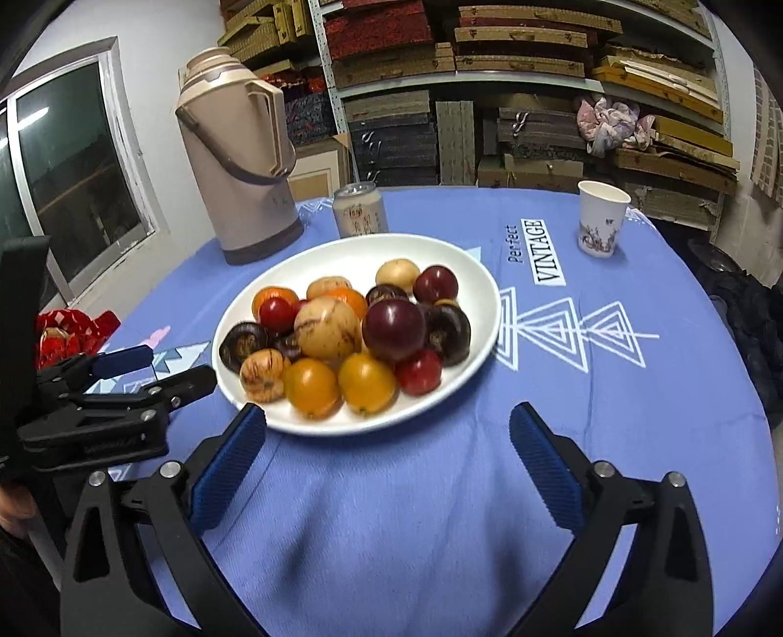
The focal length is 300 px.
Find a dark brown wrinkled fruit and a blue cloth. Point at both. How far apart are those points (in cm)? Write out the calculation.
Dark brown wrinkled fruit: pixel (447, 321), depth ~ 20.3 cm
Blue cloth: pixel (417, 527), depth ~ 14.2 cm
Difference across the image ~ 11.9 cm
Depth difference = 20.3 - 14.2 = 6.1 cm
Distance = sqrt(difference across the image**2 + depth difference**2) = sqrt(11.9**2 + 6.1**2) = 13.4 cm
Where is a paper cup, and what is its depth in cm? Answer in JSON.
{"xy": [602, 202], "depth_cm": 26.0}
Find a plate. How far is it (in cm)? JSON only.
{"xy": [357, 257], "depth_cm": 35.0}
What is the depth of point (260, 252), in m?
0.451
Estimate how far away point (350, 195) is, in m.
0.332
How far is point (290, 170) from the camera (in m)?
0.427
